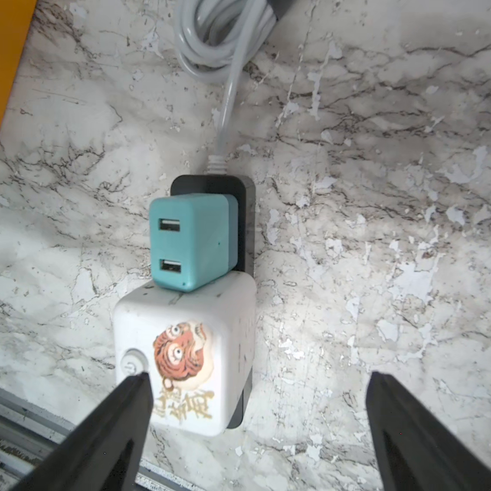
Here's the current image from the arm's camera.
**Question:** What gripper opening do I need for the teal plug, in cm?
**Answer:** 4.7 centimeters or so.

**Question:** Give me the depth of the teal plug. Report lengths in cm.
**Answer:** It's 13.4 centimeters away.

